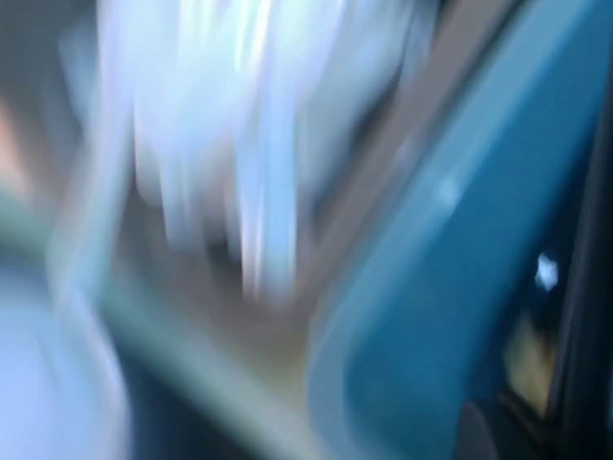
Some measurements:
Okay, how far behind the point at 127,35 does the point at 200,376 sit? No need to be exact. Spell it out.

sixty-three millimetres

For the point at 484,385 and the point at 355,310, which is farther from the camera?

the point at 484,385

What distance is the point at 254,132 from the camera at? No need to be exact. Spell it out.

two hundred sixty-eight millimetres

Depth reading at the point at 465,230? No need to be exact. Spell it out.

two hundred forty-eight millimetres

What is the Euclidean distance between the point at 484,385 and the point at 127,35? No need to be exact. Spell it out.

one hundred eighty-eight millimetres

How much is the distance from the point at 401,172 to the point at 254,132? No need to be exact. Spell it out.

fifty-nine millimetres

At what distance from the camera does the point at 401,172 appear? No need to be exact. Spell it out.

two hundred thirty-nine millimetres

